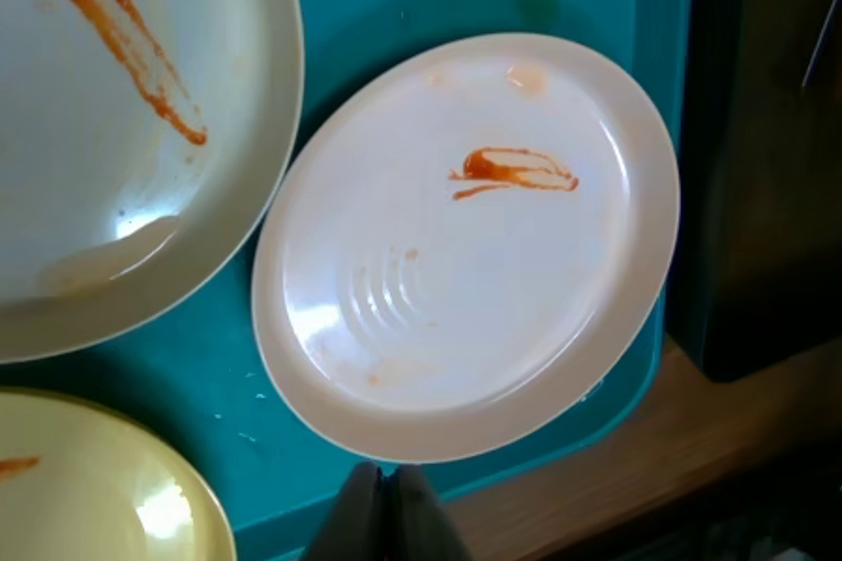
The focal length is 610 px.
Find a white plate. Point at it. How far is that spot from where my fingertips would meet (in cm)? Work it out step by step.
Where the fingertips would meet: pixel (381, 491), depth ≈ 9.5 cm
White plate: pixel (452, 293), depth ≈ 26.3 cm
Forward = object depth - fingertip depth = 26.3 - 9.5 = 16.8 cm
Right of the fingertips ≈ 2.9 cm
Down from the fingertips ≈ -2.6 cm
Straight-line distance = sqrt(forward^2 + right^2 + down^2) = sqrt(16.8^2 + 2.9^2 + (-2.6)^2) = 17.2 cm
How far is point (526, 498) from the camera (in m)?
0.349
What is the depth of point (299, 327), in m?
0.244
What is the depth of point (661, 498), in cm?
39.2
